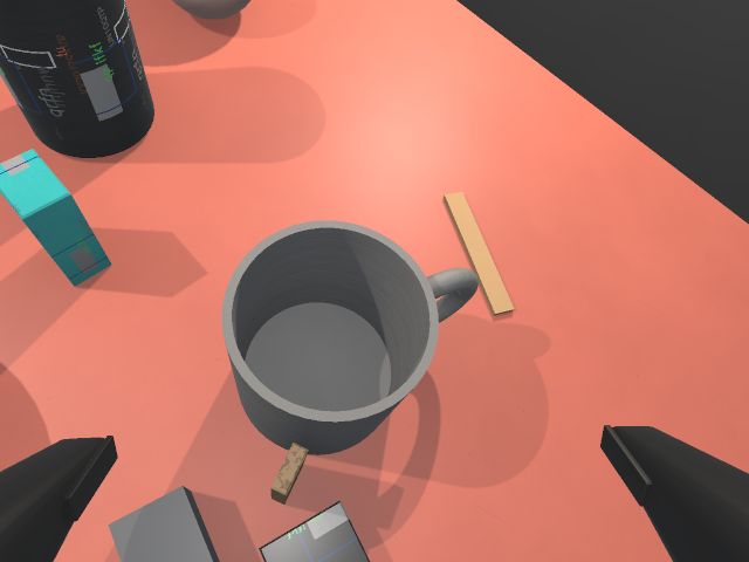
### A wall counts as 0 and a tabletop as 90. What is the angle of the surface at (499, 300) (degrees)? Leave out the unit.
90

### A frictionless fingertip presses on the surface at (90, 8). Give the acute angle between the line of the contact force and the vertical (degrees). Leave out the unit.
90

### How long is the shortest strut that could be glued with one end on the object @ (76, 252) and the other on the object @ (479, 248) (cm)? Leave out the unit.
19.1

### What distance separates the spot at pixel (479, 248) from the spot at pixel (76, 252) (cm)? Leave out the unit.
21.0

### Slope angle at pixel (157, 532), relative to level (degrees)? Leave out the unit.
0

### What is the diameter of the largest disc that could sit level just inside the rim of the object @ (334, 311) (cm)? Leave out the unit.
7.3

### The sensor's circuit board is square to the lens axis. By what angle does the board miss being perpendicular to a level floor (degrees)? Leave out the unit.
62

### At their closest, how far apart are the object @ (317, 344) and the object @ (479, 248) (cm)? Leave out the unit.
4.0

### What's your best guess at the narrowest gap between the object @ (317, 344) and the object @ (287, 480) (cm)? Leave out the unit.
0.4

